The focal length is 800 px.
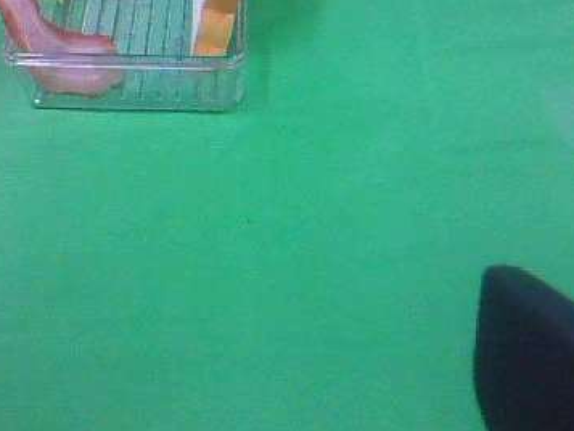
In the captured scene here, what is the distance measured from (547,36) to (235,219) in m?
0.24

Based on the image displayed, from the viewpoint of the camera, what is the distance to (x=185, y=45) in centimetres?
48.5

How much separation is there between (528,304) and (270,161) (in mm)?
336

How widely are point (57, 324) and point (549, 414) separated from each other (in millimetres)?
309

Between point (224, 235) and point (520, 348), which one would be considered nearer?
point (520, 348)

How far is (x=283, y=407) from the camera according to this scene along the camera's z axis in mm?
367

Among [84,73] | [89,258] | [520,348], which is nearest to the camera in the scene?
[520,348]

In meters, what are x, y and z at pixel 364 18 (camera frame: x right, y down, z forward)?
(0.049, -0.125, 0.508)

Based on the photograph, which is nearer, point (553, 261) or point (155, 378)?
point (155, 378)

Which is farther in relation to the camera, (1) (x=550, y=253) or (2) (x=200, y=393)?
(1) (x=550, y=253)

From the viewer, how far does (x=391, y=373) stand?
37.9 cm

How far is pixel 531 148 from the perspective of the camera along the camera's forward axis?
0.46 m

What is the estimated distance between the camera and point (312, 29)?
500 millimetres

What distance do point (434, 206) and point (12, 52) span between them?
0.24 metres

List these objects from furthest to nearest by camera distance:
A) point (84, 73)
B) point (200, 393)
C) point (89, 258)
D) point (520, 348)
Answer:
point (84, 73), point (89, 258), point (200, 393), point (520, 348)

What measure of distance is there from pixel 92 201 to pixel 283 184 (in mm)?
102

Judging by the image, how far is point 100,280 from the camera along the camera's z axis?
0.39 metres

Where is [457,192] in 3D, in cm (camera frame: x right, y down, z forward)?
(8.9, -1.3, 43.7)

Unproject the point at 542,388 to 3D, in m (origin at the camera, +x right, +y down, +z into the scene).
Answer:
(0.031, 0.021, 0.107)

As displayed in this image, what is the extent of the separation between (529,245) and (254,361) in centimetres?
15.2

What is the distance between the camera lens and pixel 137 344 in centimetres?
37.7

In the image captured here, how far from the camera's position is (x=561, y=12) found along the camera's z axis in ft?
1.71

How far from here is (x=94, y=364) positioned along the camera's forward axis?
0.37m
